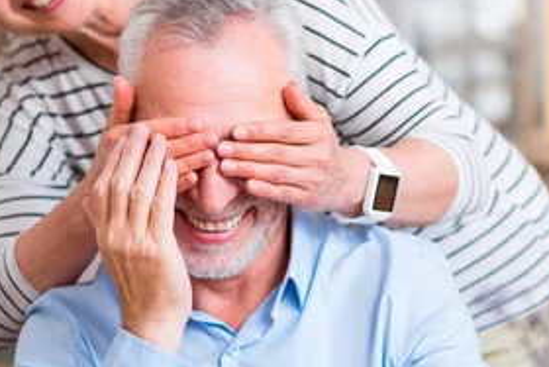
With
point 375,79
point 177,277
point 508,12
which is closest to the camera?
point 177,277

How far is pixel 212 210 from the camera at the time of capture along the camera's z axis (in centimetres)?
152

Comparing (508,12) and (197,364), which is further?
(508,12)

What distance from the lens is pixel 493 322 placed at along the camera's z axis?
1.91 metres

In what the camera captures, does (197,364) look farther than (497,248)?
No

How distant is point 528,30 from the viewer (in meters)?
3.67

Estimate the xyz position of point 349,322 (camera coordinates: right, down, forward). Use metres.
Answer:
(0.07, 0.14, 1.57)

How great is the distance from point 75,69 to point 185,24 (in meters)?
0.36

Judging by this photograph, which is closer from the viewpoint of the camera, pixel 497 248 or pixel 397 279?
pixel 397 279

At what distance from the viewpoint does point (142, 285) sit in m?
1.43

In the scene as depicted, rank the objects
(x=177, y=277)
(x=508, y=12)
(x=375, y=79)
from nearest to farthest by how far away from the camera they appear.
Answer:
(x=177, y=277)
(x=375, y=79)
(x=508, y=12)

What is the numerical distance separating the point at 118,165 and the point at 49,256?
0.79 ft

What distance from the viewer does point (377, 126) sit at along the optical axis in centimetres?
179

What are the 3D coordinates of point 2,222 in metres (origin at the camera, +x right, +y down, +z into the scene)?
(-0.32, 0.05, 1.88)

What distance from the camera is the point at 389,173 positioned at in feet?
5.27

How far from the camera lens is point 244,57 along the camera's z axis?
1.56m

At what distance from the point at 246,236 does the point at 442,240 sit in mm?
386

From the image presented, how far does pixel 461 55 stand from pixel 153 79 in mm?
2496

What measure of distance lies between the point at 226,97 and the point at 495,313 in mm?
557

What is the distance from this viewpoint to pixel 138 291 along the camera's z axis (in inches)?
56.6

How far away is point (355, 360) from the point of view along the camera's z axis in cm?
155

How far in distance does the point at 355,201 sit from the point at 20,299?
40cm

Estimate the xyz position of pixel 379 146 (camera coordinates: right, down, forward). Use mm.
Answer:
(118, -42, 1812)
